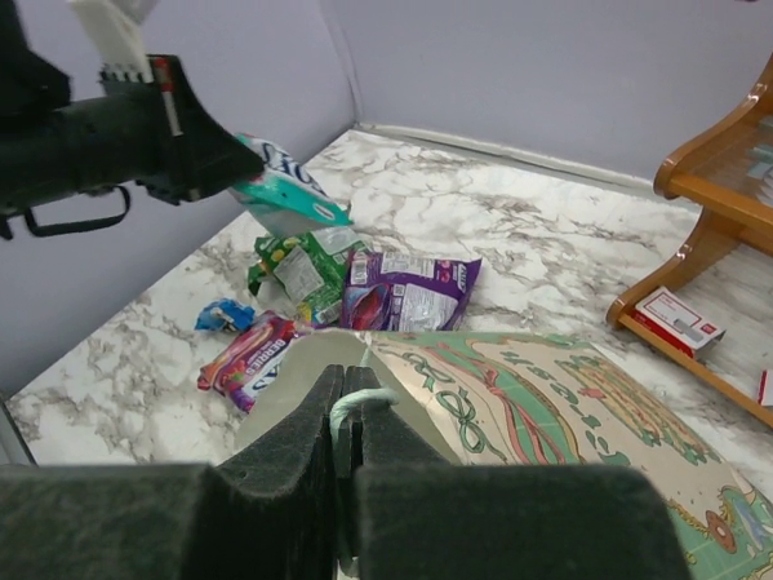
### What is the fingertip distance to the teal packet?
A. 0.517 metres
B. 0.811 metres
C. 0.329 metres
C

